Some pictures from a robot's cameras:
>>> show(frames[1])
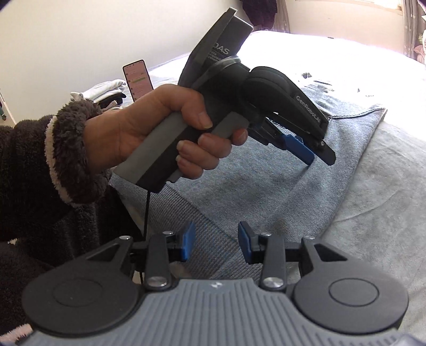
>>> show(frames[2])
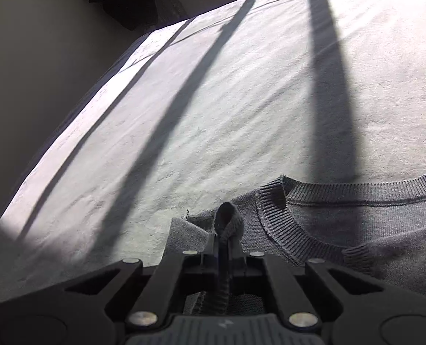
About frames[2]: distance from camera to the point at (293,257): 20 cm
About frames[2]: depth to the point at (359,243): 18 cm
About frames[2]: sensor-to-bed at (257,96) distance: 40 cm
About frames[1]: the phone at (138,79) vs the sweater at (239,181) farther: the phone
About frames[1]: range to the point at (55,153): 14 cm
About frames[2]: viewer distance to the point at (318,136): 28 cm
